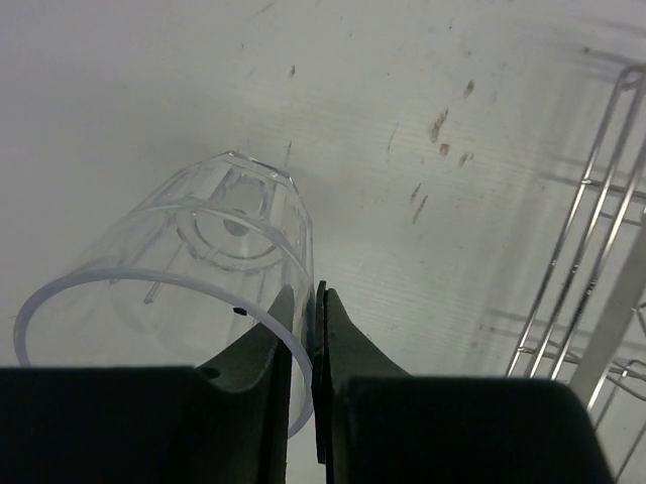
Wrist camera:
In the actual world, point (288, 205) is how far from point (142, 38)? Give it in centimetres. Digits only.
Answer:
13.1
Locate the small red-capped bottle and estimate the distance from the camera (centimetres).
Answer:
not in this picture
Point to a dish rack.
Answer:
(596, 253)
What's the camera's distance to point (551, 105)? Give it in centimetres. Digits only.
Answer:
23.7
